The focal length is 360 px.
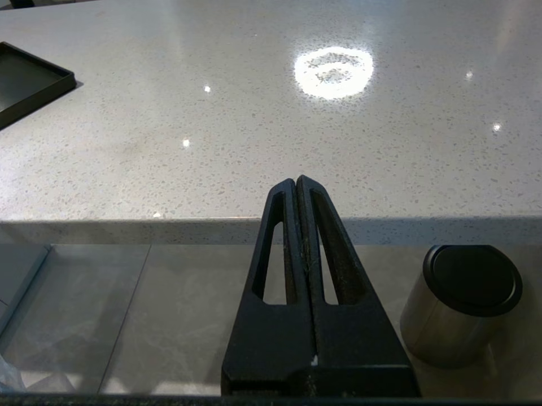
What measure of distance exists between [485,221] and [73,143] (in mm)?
425

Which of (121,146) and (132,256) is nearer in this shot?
(121,146)

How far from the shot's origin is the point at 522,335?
83.5 centimetres

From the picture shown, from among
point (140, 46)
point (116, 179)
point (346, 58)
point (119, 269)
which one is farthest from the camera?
point (119, 269)

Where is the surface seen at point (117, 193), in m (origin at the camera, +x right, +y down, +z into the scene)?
(-0.148, -0.009, 0.347)

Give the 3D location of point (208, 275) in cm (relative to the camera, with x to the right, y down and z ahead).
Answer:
(-21.0, 24.5, 121.9)

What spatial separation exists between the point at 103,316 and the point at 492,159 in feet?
3.896

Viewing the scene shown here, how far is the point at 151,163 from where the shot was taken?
1.221 feet

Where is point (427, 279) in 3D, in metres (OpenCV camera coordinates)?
(0.351, 0.172, 0.815)

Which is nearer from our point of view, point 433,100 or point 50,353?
point 433,100

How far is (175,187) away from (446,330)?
2.508ft

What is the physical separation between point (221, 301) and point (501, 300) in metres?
0.760

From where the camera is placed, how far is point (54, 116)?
0.461 metres

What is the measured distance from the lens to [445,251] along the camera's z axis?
2.803 ft

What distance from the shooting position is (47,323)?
1.163 m

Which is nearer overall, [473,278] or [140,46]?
[140,46]

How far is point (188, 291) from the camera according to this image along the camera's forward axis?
1.185 metres

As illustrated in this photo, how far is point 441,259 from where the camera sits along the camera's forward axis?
843 millimetres

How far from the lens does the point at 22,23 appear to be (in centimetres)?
72.4

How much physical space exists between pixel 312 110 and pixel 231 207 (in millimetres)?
157

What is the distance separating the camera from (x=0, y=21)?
75.1cm

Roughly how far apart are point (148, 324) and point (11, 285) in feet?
1.493

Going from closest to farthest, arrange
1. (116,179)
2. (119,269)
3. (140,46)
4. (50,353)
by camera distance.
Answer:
(116,179) < (140,46) < (50,353) < (119,269)
